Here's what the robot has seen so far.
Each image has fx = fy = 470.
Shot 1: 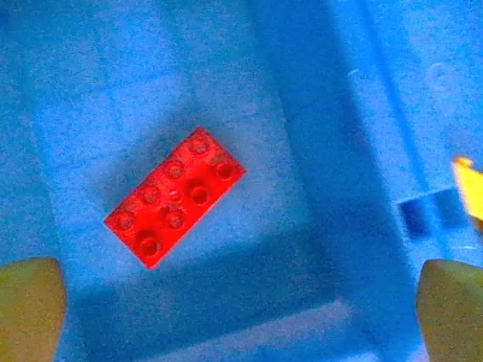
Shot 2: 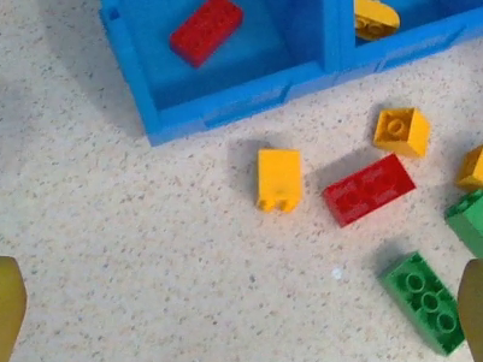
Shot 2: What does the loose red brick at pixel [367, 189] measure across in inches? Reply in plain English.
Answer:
The loose red brick at pixel [367, 189]: about 1.2 inches.
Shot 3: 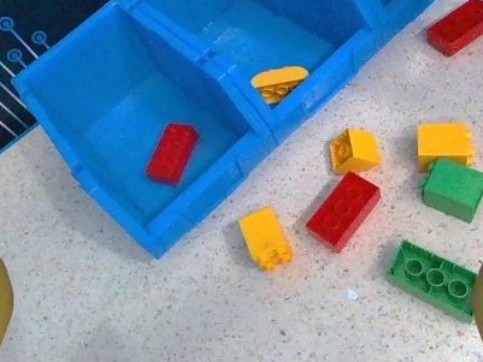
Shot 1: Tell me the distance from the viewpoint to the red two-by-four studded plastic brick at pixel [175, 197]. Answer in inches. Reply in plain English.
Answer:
It's roughly 8.6 inches from the lens.
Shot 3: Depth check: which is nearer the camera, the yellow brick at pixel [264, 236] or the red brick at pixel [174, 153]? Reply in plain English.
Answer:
Looks like the yellow brick.
